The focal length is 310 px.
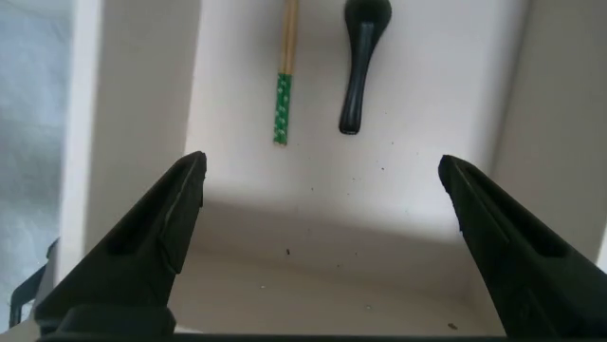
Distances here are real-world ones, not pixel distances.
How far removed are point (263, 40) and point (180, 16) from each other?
0.081 meters

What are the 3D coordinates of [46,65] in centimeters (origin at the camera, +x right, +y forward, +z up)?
(-65.2, 78.3, 26.8)

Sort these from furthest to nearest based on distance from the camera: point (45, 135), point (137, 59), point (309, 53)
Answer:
point (45, 135)
point (309, 53)
point (137, 59)

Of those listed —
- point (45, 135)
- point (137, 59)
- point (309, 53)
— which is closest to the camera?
point (137, 59)

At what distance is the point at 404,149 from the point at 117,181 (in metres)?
0.268

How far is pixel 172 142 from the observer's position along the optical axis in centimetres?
31.2

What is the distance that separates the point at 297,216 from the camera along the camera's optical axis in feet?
1.127

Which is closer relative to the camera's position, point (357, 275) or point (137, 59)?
point (137, 59)

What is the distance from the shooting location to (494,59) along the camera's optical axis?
1.022 feet

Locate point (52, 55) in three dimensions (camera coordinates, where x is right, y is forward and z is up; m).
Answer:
(-0.635, 0.780, 0.291)

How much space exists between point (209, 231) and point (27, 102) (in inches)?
30.92

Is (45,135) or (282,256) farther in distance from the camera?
(45,135)

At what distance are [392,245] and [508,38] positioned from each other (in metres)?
0.243

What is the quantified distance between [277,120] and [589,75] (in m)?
0.250

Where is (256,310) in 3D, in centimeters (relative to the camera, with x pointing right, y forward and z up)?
(-4.0, 26.9, -12.2)

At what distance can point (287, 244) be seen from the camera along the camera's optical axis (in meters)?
0.347

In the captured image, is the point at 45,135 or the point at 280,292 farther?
the point at 45,135

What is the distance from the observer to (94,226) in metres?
0.220

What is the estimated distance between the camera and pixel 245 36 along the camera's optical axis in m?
0.321

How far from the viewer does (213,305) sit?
0.263 metres

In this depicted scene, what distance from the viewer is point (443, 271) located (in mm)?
336

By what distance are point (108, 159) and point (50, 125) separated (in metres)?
0.776

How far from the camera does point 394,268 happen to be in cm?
34.0
